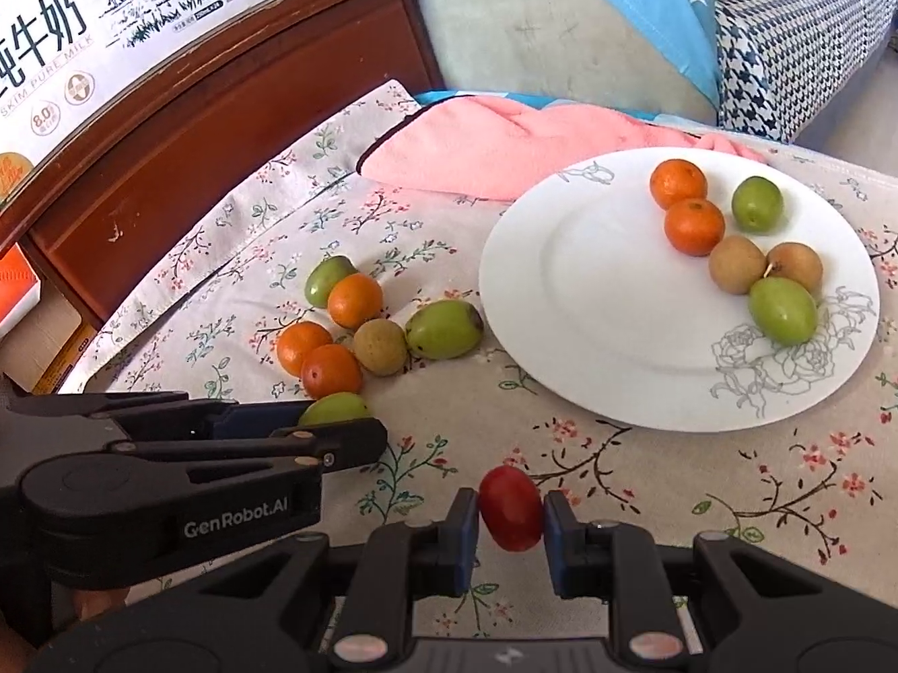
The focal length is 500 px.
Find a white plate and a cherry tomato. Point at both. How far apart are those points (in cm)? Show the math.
White plate: pixel (615, 308), depth: about 23.5 cm
Cherry tomato: pixel (511, 518), depth: about 13.6 cm
Gap across the image: about 8.9 cm
Depth gap = 23.5 - 13.6 = 9.9 cm
Straight-line distance = sqrt(gap across the image^2 + depth gap^2) = sqrt(8.9^2 + 9.9^2) = 13.3 cm
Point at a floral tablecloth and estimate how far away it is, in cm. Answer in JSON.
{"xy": [750, 490], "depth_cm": 17.4}
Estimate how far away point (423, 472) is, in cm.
21.0
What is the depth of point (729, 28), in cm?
33.3
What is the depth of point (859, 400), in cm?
18.2
